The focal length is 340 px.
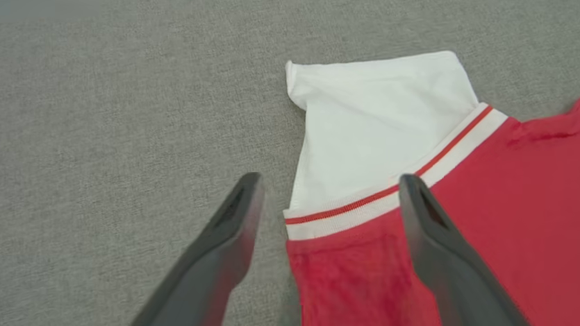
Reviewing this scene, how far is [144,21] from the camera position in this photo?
0.278 metres

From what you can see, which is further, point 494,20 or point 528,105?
point 494,20

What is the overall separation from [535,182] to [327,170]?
0.450ft

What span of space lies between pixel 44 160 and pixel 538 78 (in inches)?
13.88

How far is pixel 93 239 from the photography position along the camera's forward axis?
210 mm

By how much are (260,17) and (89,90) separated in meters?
0.137

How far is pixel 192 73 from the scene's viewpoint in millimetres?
252

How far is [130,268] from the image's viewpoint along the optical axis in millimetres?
203

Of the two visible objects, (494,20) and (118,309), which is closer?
(118,309)

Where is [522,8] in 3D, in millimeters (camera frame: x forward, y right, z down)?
(267, 196, -131)

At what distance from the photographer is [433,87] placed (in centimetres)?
22.4

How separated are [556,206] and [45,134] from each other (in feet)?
1.115

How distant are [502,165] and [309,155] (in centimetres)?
12.8

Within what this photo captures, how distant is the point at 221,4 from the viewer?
0.927ft

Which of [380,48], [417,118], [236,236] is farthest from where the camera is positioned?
[380,48]

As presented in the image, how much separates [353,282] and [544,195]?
5.35 inches

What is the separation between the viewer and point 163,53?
26.2 centimetres

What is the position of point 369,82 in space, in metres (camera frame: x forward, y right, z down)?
(0.231, 0.055, -0.056)

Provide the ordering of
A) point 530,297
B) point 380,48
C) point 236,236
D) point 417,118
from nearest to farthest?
point 236,236 → point 530,297 → point 417,118 → point 380,48

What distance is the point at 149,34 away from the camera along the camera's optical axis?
27.1 centimetres

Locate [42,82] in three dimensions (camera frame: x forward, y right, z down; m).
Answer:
(0.259, -0.180, -0.058)

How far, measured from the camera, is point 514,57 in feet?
0.806

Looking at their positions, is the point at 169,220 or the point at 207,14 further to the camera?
the point at 207,14
